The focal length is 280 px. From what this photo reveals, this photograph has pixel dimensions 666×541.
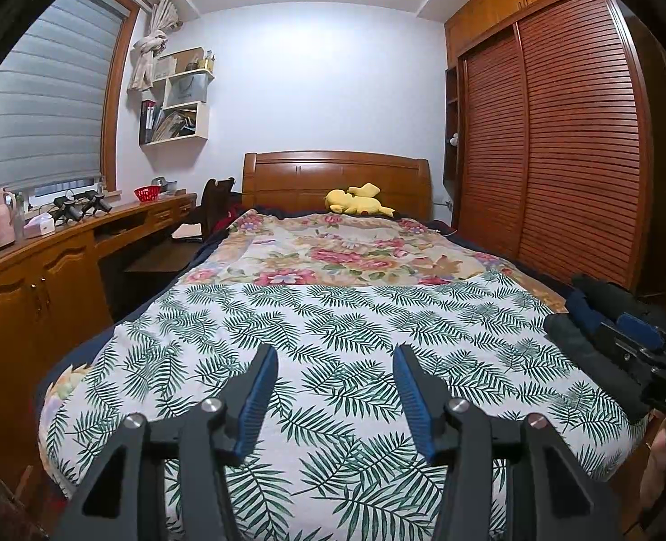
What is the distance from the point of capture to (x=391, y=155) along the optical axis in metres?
2.120

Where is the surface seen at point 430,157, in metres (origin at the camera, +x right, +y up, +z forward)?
(0.832, 0.980, 2.145)

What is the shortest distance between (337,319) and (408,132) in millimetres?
1978

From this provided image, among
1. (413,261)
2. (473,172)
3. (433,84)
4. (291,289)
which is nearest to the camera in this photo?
(291,289)

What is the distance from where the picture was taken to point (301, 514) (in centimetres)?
22.0

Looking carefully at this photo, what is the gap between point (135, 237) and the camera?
127.5 centimetres

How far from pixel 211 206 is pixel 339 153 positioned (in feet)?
3.724

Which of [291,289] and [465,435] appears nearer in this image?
[465,435]

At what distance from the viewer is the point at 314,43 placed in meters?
1.764

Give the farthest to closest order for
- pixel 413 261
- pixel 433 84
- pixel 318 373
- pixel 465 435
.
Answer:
pixel 433 84
pixel 413 261
pixel 318 373
pixel 465 435

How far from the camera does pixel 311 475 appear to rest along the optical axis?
273 millimetres

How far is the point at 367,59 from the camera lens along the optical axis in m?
1.839

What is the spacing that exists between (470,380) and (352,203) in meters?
1.608

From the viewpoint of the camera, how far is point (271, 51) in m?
1.756

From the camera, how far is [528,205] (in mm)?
1089

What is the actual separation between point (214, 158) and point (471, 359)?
2.263 metres

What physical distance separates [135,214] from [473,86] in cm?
231.8

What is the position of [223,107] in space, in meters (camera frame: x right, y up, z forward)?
(-0.901, 1.346, 1.879)

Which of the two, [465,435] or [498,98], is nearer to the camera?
[465,435]

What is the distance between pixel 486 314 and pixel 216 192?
1399 mm

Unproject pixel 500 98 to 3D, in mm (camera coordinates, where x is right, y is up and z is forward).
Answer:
(969, 1015, 1171)

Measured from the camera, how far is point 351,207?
74.45 inches

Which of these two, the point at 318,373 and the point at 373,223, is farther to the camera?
the point at 373,223
